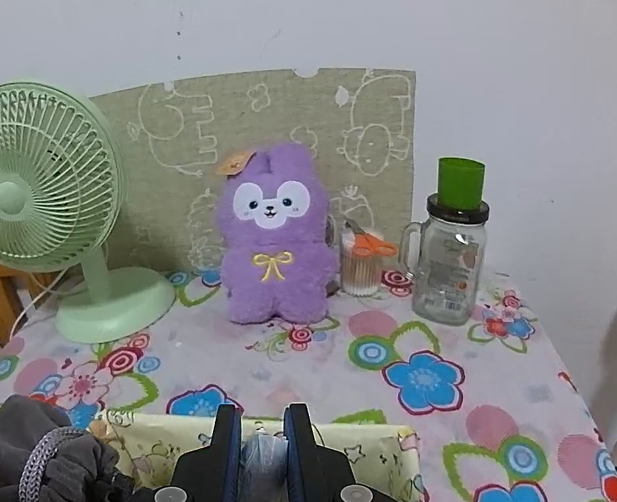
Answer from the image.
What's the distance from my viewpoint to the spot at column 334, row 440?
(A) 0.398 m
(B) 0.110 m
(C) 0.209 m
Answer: C
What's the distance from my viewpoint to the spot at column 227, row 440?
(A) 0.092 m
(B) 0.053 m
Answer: A
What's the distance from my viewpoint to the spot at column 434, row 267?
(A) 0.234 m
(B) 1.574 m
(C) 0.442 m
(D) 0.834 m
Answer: C
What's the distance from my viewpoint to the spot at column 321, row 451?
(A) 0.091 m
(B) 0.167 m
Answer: A
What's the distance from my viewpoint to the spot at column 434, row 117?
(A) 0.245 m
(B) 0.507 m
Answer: B
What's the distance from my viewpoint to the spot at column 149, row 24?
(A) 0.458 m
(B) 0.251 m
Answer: A
